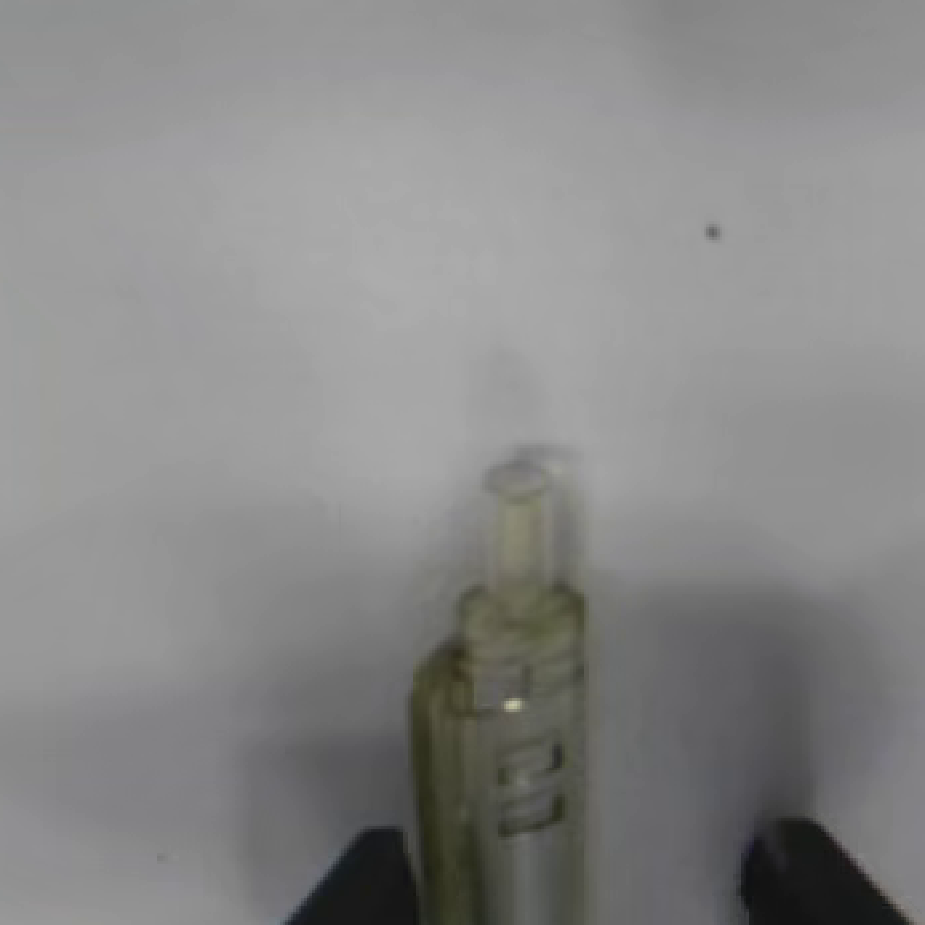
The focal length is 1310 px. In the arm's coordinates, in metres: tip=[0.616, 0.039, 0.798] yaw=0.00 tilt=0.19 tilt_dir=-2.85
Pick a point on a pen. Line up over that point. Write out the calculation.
Pen: pixel (515, 881)
Going straight down, the gripper lands at: (575, 863)
Gap right in the picture ≈ -0.004 m
Gap up in the picture ≈ 0.004 m
Picture right, in the arm's axes = (cos(yaw), sin(yaw)) = (cos(0.00), sin(0.00)) = (1.000, 0.000)
Picture up, in the arm's axes = (-sin(yaw), cos(yaw)) = (0.000, 1.000)
Move = gap right * picture right + gap up * picture up = -0.004 * (1.000, 0.000) + 0.004 * (0.000, 1.000) = (-0.004, 0.004) m
New position = tip + move = (0.616, 0.039) + (-0.004, 0.004) = (0.612, 0.043) m
Distance to move = sqrt((-0.004)^2 + 0.004^2) = 0.006 m
Lined up to begin with (within 0.02 m)? 0.006 < 0.02, so yes
